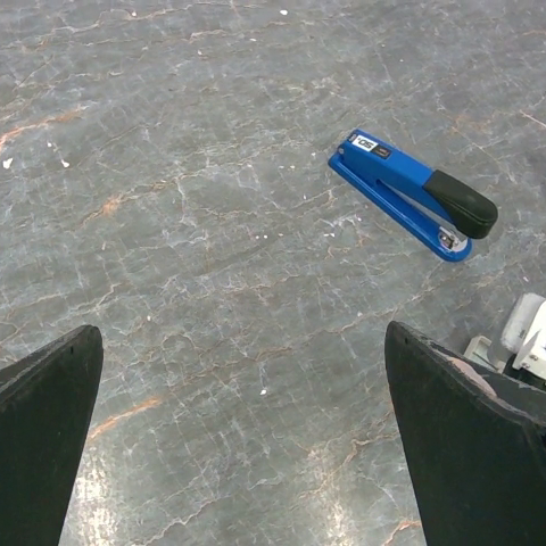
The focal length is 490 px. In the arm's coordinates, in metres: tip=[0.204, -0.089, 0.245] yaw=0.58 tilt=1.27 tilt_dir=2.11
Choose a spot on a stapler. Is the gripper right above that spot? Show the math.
Stapler: pixel (412, 190)
Where the gripper would land: (200, 417)
Gap right in the picture ≈ 0.173 m
Gap up in the picture ≈ 0.183 m
Picture right, in the arm's axes = (cos(yaw), sin(yaw)) = (cos(0.58), sin(0.58)) = (0.836, 0.548)
Picture up, in the arm's axes = (-sin(yaw), cos(yaw)) = (-0.548, 0.836)
Move = gap right × picture right + gap up × picture up = 0.173 × (0.836, 0.548) + 0.183 × (-0.548, 0.836) = (0.044, 0.248) m
New position = tip + move = (0.204, -0.089) + (0.044, 0.248) = (0.248, 0.159) m
Length of the move = √(0.044² + 0.248²) = 0.252 m
Lined up (within 0.02 m)? 0.252 ≥ 0.02, so no
